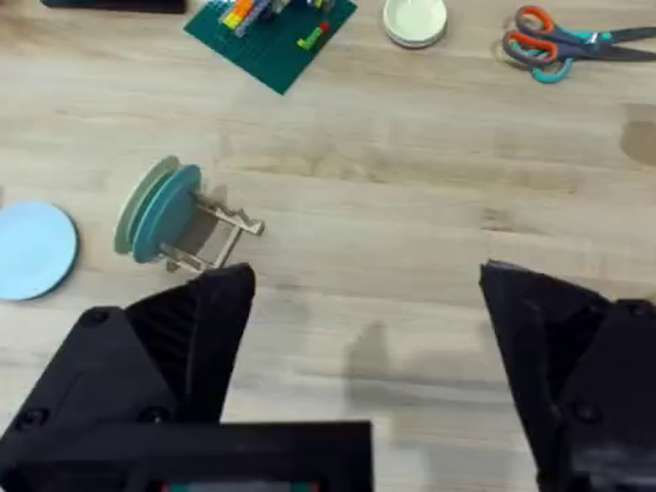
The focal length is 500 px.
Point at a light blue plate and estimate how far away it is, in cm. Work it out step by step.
Location: (25, 243)
Opposite edges: (23, 201), (23, 298)
Size in the image = 298 - 201 = 97 px
True size ≈ 11.5 cm
Distance = focal length · true size / size in the image = 500 · 11.5 / 97 = 59.3 cm
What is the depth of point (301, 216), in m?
0.58
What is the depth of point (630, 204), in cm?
58.9
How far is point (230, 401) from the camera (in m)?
0.53
